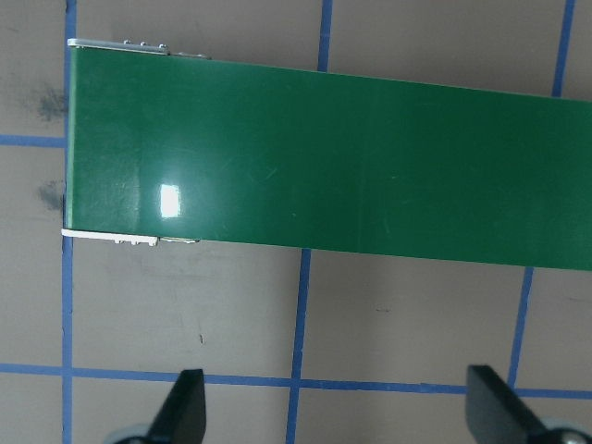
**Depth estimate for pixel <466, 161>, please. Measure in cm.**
It's 37.2 cm away.

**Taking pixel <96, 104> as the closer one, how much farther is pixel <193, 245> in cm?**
About 8.9 cm further away.

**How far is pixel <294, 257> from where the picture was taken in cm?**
Maybe 44.5 cm.

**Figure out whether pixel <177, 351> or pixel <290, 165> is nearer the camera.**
Closer: pixel <290, 165>

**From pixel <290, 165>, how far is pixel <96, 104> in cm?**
Roughly 16.6 cm in a straight line.

